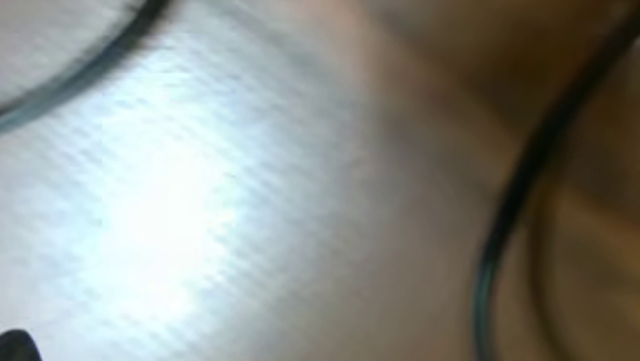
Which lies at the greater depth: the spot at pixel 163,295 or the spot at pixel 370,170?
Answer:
spot at pixel 163,295
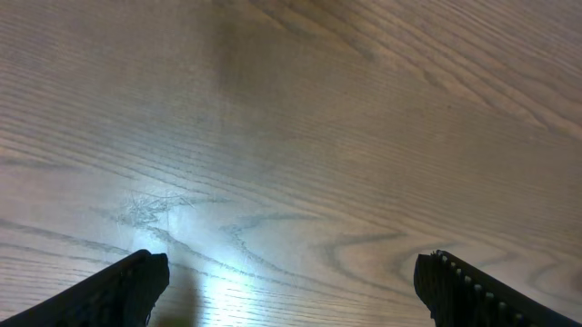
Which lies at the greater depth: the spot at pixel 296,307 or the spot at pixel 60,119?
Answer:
spot at pixel 296,307
